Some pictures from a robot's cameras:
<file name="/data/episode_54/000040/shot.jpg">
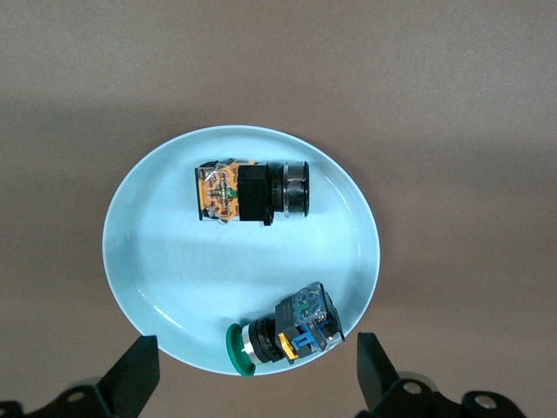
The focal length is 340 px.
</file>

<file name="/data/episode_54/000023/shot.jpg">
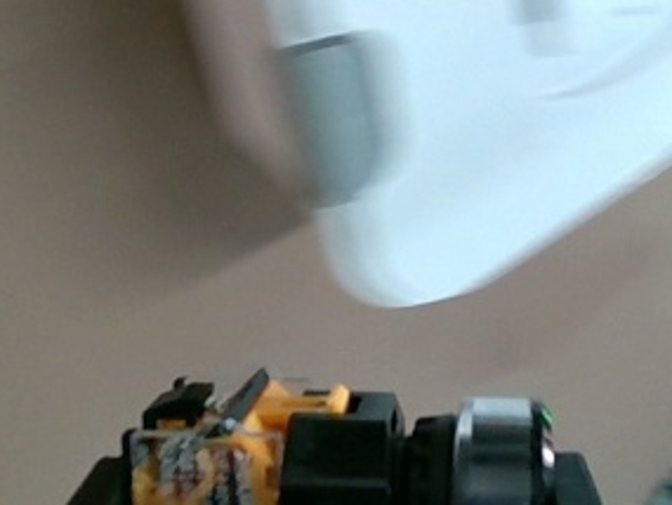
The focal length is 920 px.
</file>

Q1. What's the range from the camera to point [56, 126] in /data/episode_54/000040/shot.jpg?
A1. Looks like 21.7 centimetres.

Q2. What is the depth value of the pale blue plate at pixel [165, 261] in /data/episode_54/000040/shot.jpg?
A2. Somewhere near 24.4 centimetres.

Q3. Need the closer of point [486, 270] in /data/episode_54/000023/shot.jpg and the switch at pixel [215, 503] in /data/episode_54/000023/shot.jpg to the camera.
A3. It's the switch at pixel [215, 503] in /data/episode_54/000023/shot.jpg.

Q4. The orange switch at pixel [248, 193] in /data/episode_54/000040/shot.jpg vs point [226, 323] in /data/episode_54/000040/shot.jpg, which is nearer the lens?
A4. Should be the orange switch at pixel [248, 193] in /data/episode_54/000040/shot.jpg.

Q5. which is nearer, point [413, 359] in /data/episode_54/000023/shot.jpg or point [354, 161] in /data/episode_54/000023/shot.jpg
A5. Point [354, 161] in /data/episode_54/000023/shot.jpg is nearer the lens.

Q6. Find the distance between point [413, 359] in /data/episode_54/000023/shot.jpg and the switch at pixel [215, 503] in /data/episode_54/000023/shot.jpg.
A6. That's roughly 52.9 centimetres.

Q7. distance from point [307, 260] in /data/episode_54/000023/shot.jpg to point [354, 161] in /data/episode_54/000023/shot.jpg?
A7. Best guess: 23.0 centimetres.

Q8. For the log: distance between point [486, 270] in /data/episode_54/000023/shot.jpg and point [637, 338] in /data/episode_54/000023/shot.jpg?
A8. 50.0 centimetres or so.

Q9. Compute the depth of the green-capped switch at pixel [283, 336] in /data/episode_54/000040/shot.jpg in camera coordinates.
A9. It's roughly 22.2 centimetres from the lens.

